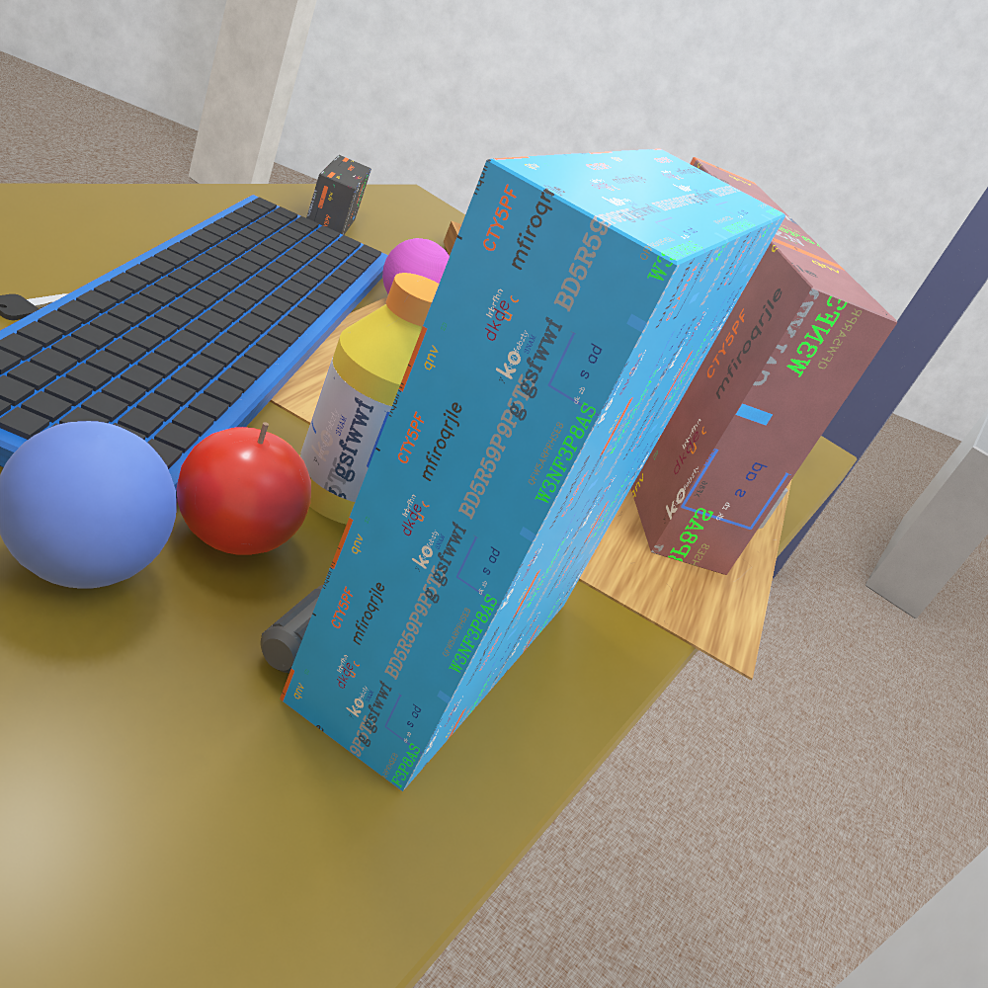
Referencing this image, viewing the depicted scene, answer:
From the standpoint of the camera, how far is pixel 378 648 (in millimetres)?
339

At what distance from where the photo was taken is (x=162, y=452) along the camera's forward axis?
1.460 ft

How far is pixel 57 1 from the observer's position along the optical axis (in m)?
2.980

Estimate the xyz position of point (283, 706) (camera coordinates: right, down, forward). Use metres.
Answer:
(-0.084, 0.085, 0.371)

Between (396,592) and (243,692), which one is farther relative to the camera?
(243,692)

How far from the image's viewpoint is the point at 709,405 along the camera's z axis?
0.559 meters

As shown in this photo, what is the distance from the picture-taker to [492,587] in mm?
308

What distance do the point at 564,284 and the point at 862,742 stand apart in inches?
68.70

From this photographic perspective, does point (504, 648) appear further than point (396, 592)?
Yes

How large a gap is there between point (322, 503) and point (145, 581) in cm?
10.7

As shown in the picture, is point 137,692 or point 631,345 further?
point 137,692

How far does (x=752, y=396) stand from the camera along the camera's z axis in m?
0.520

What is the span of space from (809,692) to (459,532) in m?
1.710

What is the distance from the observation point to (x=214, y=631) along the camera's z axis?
389 mm

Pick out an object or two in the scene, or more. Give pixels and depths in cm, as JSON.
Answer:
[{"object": "keyboard", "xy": [185, 331], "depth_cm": 54.6}, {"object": "box", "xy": [518, 434], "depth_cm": 28.4}]

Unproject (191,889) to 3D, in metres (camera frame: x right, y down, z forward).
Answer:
(-0.097, 0.126, 0.297)

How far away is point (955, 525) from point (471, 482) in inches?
85.47

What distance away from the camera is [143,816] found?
0.310 metres
